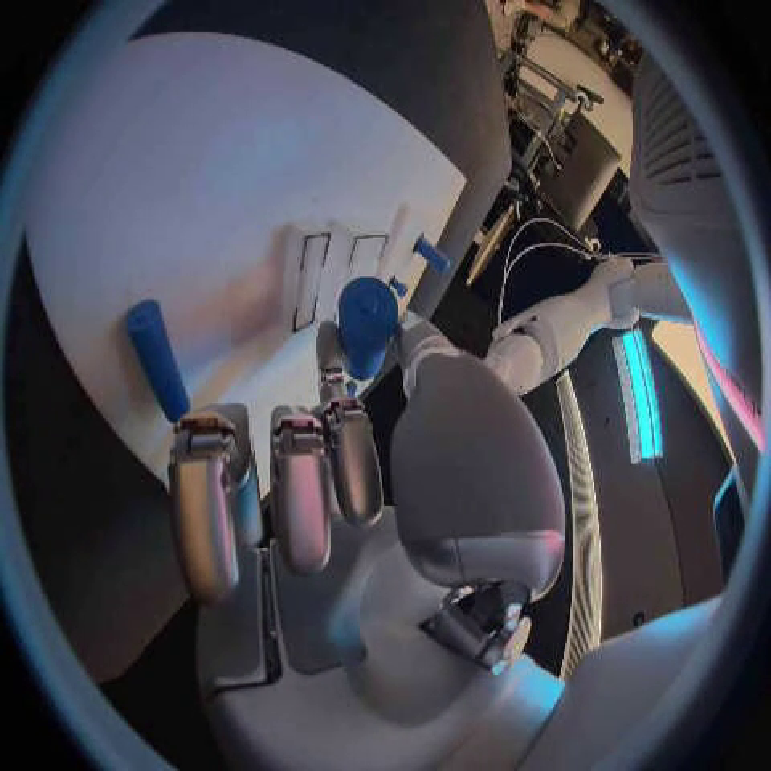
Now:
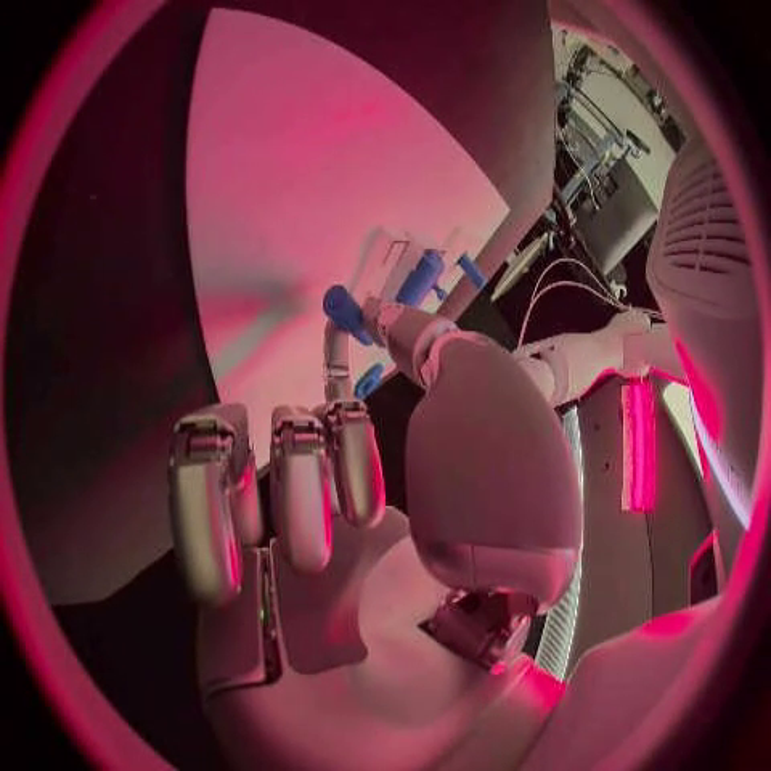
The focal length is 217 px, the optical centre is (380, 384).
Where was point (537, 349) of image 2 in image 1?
[518, 323]
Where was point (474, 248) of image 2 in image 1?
[433, 230]
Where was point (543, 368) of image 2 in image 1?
[528, 343]
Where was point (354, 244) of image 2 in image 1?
[260, 258]
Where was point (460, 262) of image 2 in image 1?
[418, 248]
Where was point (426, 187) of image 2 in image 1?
[345, 162]
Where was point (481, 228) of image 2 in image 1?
[436, 206]
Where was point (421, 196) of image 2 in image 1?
[342, 176]
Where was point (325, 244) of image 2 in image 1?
[218, 270]
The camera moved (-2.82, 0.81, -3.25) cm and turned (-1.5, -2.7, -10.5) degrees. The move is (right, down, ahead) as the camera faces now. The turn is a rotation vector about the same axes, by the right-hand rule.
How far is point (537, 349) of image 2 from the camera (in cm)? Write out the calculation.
Same point in image 1: (518, 323)
Lens distortion: too large to triangulate
Depth ≈ 34.4 cm
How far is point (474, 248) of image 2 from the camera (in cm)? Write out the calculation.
Same point in image 1: (433, 230)
Lens distortion: too large to triangulate
Depth ≈ 29.0 cm
